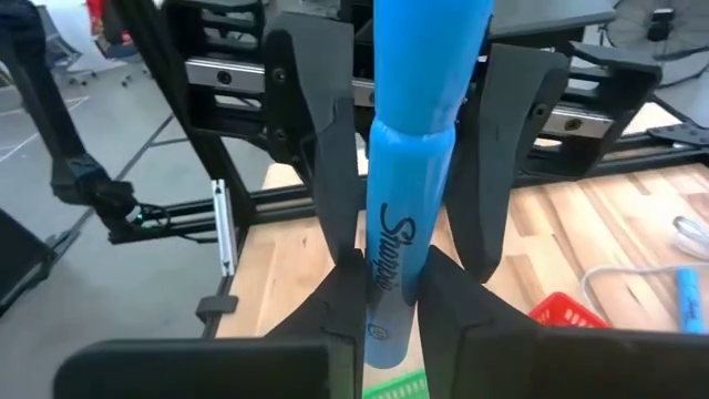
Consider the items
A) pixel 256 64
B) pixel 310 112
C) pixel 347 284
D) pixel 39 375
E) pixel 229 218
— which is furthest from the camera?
pixel 39 375

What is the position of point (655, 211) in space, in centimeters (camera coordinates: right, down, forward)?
(41.8, 1.2, 48.6)

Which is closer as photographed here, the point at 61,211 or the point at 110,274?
the point at 110,274

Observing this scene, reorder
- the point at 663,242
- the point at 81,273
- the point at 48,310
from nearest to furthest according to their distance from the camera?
the point at 663,242, the point at 48,310, the point at 81,273

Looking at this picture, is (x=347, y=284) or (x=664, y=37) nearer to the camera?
(x=347, y=284)

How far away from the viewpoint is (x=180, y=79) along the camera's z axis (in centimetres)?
14.3

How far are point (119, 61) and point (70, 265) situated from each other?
13.128 ft

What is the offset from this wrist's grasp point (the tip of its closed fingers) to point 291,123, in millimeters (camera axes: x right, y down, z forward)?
(-33, -49, 29)

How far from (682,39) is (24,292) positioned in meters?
3.960

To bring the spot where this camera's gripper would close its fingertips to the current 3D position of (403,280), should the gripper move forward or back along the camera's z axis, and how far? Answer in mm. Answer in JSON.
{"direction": "back", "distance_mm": 18}

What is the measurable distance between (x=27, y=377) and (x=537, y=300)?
6.748 feet

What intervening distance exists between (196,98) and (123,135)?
12.949 feet

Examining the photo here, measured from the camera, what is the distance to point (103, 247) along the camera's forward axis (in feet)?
6.969

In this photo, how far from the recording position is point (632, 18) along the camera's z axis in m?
2.136

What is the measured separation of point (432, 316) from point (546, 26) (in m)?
0.815

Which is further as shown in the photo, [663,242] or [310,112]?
[663,242]

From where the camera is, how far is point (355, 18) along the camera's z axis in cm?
13.9

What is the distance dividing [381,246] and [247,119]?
10.9 centimetres

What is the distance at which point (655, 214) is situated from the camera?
48.3 cm

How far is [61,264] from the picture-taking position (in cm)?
207.9

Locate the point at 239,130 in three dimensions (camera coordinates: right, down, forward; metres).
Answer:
(-0.051, -0.033, 0.164)

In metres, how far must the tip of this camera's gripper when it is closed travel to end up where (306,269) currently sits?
0.449

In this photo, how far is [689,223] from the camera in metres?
0.420

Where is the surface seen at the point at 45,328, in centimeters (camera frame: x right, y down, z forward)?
(-148.2, 61.4, 172.7)

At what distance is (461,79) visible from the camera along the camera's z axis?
0.060 m

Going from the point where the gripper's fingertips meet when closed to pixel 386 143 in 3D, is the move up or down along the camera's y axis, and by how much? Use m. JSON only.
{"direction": "up", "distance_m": 0.030}

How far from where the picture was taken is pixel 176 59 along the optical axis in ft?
0.451
